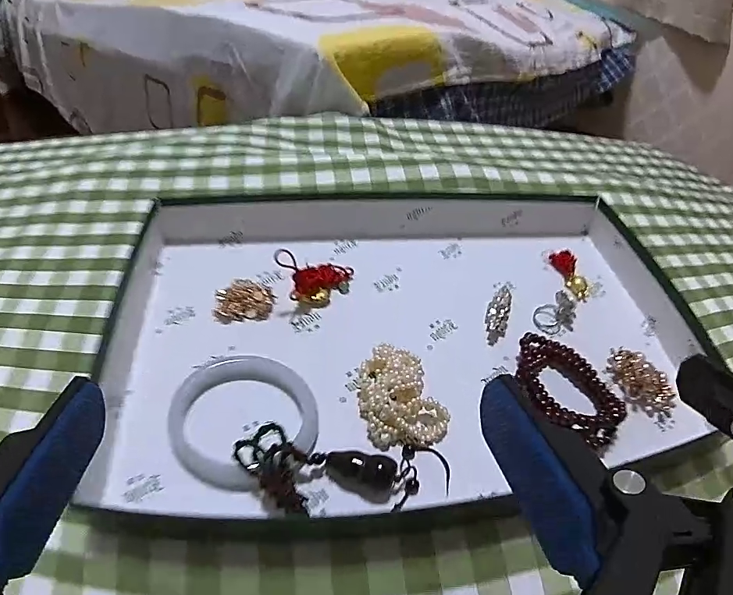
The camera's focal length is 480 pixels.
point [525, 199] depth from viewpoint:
13.3 inches
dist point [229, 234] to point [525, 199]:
8.4 inches
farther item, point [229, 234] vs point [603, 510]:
Point [229, 234]
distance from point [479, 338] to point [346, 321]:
3.1 inches
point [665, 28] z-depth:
49.4 inches
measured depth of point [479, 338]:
10.8 inches
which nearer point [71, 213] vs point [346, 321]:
Point [346, 321]
